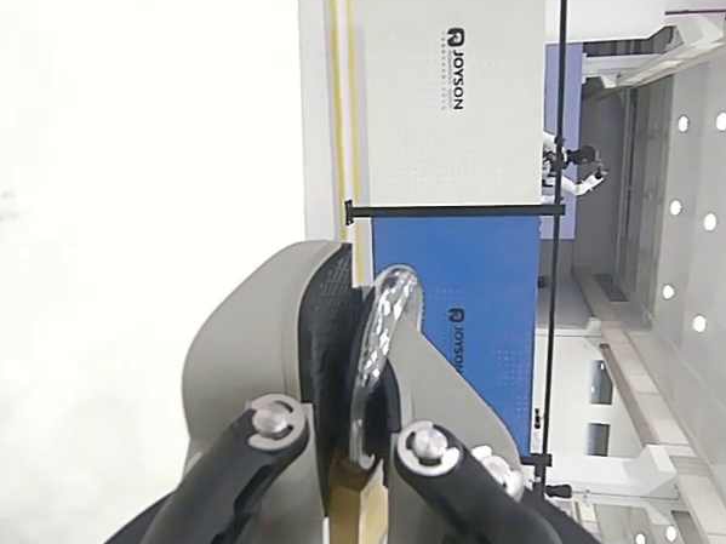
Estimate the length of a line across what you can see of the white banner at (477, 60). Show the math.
Physical size ≈ 101.1 cm
Endpoints: (360, 62), (543, 59)
Apparent size = √((543 - 360)² + (62 - 59)²) = 183 px
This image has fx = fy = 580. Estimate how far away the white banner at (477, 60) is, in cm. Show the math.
Depth = focal length · physical size / apparent size = 580 · 101.1 / 183 = 320.4 cm
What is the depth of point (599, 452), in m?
6.485
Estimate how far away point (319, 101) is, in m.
3.099
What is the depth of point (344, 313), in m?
0.120
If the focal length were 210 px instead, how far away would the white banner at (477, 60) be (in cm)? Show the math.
Depth = focal length · physical size / apparent size = 210 · 101.1 / 183 = 116.0 cm
